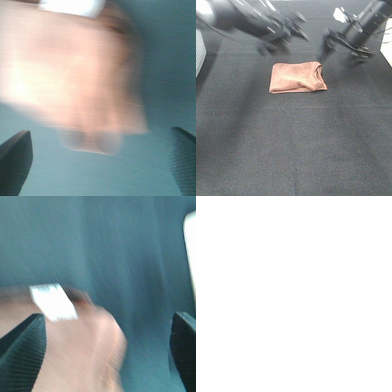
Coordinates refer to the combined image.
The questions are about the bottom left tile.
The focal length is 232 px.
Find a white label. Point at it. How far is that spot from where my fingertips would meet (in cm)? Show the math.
Where the fingertips would meet: at (108, 329), depth ≈ 12.1 cm
White label: at (53, 301), depth ≈ 24.7 cm
Forward = object depth − fingertip depth = 24.7 − 12.1 = 12.6 cm
Right of the fingertips ≈ -5.9 cm
Down from the fingertips ≈ 0.3 cm
Straight-line distance = √(forward² + right² + down²) = √(12.6² + (-5.9)² + 0.3²) = 13.9 cm
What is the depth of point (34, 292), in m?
0.236
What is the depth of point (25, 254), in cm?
23.8
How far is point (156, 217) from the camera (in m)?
0.417
